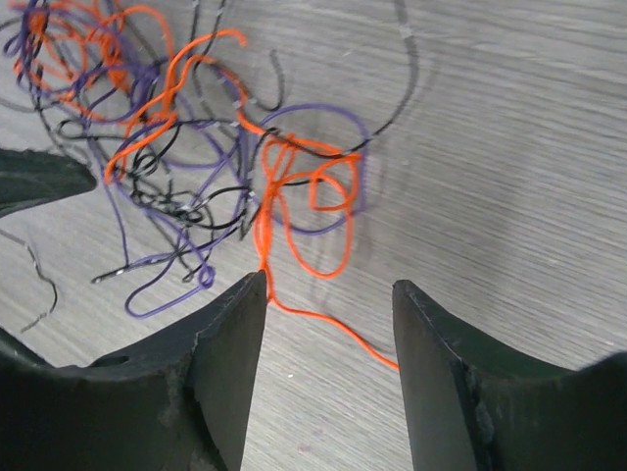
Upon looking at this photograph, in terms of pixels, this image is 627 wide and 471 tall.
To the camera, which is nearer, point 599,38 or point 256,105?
point 599,38

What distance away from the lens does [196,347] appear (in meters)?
0.08

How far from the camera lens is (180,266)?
25.0cm

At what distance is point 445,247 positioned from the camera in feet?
0.58

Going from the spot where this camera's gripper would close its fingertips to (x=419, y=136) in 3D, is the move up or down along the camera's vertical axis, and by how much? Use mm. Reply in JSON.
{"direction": "up", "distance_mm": 58}

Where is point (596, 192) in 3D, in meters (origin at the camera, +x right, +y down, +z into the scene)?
(0.103, -0.015, 0.148)

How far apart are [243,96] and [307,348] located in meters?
0.13

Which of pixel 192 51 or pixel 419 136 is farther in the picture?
pixel 192 51

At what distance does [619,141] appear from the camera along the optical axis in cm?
14.1

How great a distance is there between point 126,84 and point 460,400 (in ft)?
0.80

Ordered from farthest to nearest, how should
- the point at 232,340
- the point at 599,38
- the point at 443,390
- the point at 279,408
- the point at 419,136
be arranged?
1. the point at 279,408
2. the point at 419,136
3. the point at 599,38
4. the point at 232,340
5. the point at 443,390

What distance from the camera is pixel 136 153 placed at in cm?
24.6

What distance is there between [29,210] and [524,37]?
324 millimetres

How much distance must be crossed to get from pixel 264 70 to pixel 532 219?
0.14 meters

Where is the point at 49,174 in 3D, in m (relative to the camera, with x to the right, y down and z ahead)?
(-0.079, -0.018, 0.130)

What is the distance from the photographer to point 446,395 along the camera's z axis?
7.5cm

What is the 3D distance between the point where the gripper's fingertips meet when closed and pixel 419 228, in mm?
55

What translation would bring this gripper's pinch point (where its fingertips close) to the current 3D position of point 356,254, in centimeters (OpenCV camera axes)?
(1.5, -0.9, 4.7)

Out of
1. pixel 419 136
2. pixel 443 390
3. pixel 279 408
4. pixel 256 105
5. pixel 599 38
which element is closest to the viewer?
pixel 443 390

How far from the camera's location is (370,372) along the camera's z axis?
0.20 m

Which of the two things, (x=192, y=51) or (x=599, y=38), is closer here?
(x=599, y=38)

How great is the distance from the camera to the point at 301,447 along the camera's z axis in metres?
0.23

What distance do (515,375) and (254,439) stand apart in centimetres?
21.8

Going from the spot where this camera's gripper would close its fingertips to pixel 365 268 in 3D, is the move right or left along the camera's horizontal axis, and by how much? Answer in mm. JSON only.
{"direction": "right", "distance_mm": 19}

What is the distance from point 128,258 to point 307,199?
0.13 m

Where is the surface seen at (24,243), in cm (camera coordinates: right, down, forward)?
(-20.9, 0.6, 31.7)

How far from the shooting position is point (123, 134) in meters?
0.25
